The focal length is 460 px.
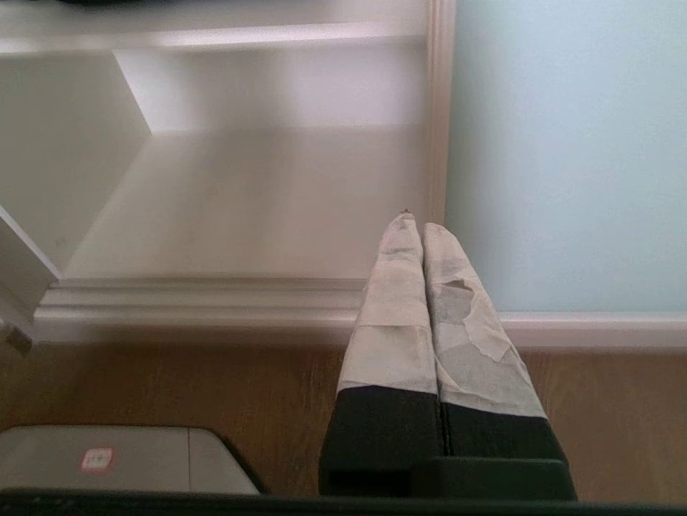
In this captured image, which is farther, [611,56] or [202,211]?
[202,211]

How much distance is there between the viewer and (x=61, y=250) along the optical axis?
3.139 feet

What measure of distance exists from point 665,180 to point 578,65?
0.203 meters

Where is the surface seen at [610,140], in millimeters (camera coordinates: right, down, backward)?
(292, -129, -481)

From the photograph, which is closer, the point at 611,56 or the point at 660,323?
the point at 611,56

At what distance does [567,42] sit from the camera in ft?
1.341

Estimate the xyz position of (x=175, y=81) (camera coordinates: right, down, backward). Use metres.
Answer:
(-0.394, -0.417, -1.116)

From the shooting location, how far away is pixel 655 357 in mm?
786

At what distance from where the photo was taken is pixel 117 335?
2.983ft

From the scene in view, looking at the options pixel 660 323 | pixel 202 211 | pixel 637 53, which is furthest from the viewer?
pixel 202 211

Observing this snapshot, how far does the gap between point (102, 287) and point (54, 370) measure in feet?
0.579

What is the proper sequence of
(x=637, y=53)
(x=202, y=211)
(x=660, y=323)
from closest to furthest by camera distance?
(x=637, y=53)
(x=660, y=323)
(x=202, y=211)

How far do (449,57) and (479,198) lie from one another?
191 millimetres

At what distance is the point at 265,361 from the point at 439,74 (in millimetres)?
612

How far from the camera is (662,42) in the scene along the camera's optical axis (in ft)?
1.307

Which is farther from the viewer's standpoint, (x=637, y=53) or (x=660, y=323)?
(x=660, y=323)

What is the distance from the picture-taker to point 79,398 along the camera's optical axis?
861 mm

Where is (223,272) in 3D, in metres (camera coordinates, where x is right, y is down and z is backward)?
(-0.233, 0.029, -0.924)

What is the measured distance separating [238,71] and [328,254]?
49.5 cm

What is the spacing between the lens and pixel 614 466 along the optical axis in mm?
690

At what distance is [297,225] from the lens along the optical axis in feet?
3.206

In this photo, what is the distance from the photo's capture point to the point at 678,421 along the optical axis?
719 mm

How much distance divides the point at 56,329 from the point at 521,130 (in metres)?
0.905
